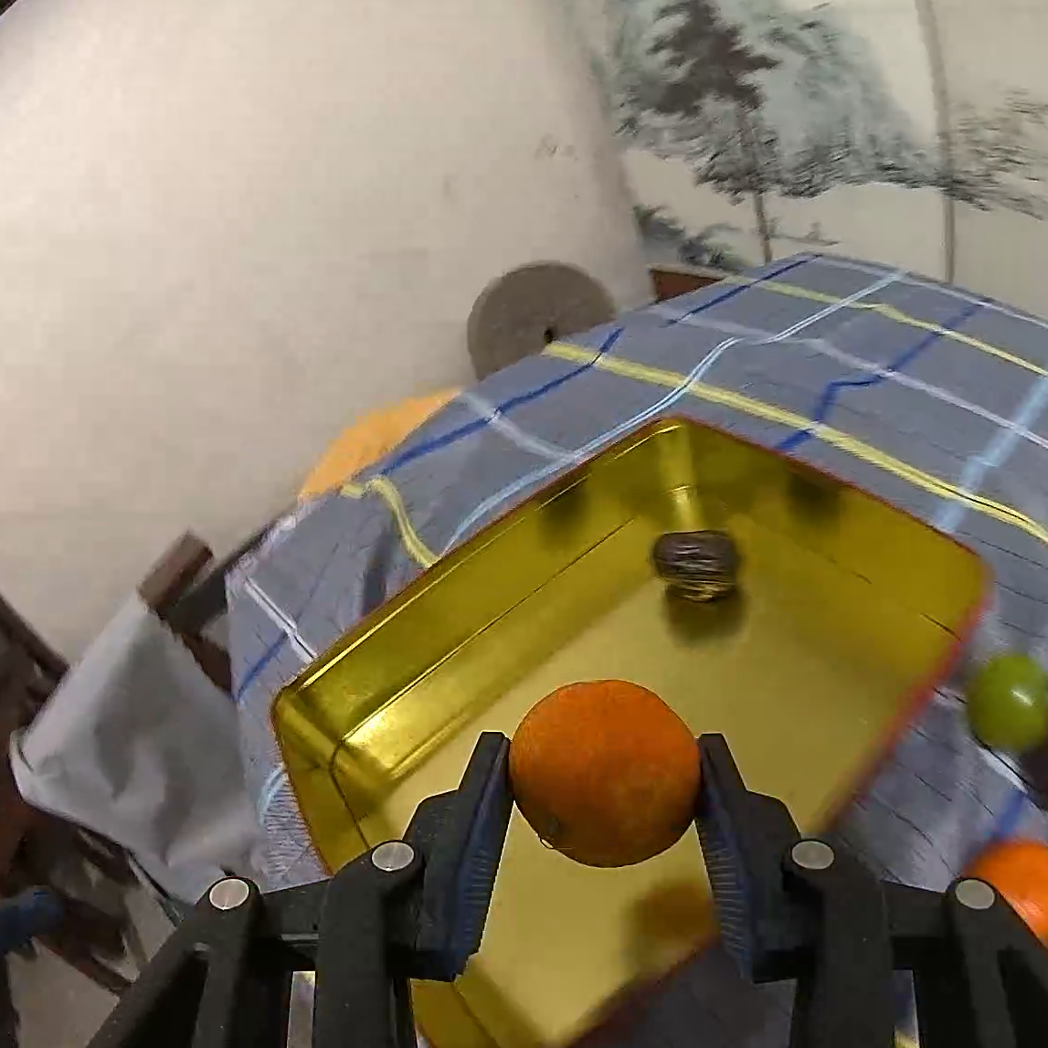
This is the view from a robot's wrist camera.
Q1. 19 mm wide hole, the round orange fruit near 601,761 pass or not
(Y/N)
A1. N

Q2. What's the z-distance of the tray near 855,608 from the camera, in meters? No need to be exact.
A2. Its depth is about 0.23 m.

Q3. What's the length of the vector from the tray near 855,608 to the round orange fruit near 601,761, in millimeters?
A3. Roughly 169 mm.

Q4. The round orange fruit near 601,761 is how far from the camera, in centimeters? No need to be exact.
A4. The camera is 10 cm from the round orange fruit near 601,761.

